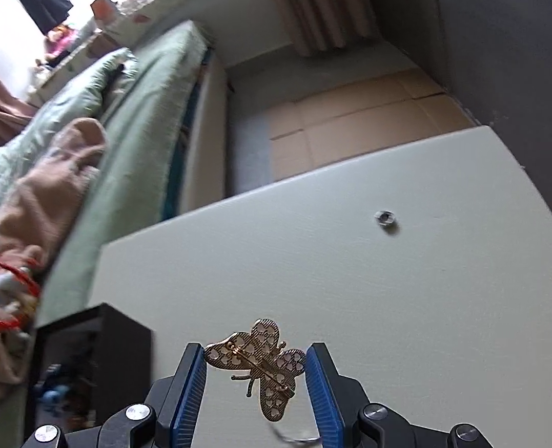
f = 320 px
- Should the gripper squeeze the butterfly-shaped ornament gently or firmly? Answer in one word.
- Gently
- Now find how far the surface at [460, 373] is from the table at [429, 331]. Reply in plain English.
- roughly 0.034 m
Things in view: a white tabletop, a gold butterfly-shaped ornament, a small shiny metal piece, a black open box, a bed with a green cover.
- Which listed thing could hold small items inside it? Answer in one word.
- Box
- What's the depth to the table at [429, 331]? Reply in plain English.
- Approximately 0.171 m.
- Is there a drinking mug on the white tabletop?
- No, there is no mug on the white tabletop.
